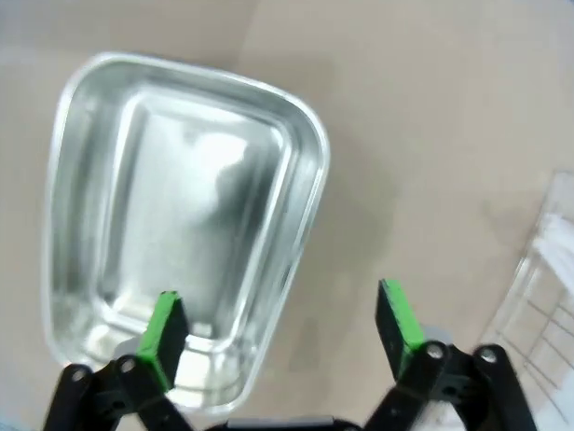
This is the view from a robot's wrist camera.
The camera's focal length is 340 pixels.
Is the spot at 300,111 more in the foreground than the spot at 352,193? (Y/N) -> Y.
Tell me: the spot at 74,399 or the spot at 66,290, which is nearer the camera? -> The spot at 74,399.
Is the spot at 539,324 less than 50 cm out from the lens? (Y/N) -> Y.
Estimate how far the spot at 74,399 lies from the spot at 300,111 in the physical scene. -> 16.2 cm.
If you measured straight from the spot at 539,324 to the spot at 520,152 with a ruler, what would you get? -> 16.9 cm.
